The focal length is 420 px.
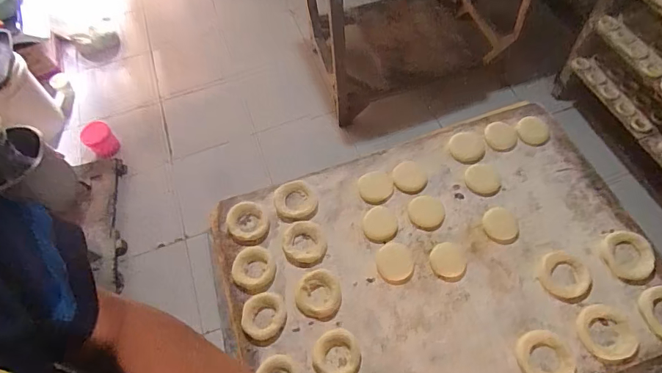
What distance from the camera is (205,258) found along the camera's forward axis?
1.710m

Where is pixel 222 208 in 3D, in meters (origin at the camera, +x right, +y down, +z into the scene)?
(-0.180, 0.037, 0.703)

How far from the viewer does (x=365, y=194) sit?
0.684 m

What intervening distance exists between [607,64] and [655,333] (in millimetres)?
1546

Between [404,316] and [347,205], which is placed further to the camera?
[347,205]

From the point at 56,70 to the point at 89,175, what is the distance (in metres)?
0.672

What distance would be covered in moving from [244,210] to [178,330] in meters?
0.260

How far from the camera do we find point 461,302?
1.930 ft

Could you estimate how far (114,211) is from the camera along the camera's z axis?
6.059ft

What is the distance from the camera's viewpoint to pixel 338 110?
2027 mm

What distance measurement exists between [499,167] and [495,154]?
27 mm

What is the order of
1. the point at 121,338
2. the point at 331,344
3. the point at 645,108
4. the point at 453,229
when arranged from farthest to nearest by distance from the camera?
the point at 645,108
the point at 453,229
the point at 331,344
the point at 121,338

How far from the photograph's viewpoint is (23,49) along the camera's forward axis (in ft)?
6.577

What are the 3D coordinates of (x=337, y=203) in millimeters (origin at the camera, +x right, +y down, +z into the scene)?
(12, 27, 687)

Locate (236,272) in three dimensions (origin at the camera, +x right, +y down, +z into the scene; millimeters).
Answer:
(-141, 129, 633)

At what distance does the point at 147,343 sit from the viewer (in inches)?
16.70

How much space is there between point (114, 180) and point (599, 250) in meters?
1.849

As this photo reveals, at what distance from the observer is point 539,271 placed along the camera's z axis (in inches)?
23.69

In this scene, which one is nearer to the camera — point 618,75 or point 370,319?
point 370,319

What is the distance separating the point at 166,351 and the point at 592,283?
0.556 metres

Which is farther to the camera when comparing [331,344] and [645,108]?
[645,108]

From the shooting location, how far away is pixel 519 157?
0.704 metres

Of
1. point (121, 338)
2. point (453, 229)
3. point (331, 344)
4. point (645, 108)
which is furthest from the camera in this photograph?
point (645, 108)
